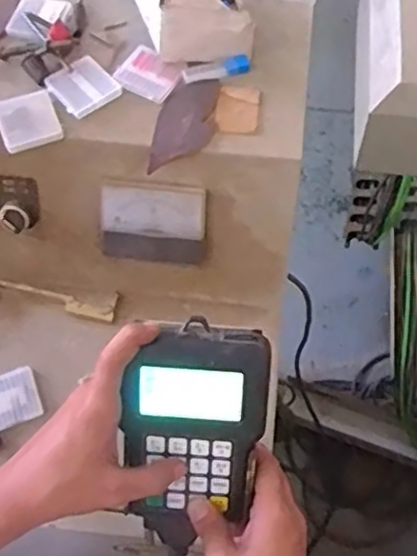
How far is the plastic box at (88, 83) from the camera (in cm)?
64.1
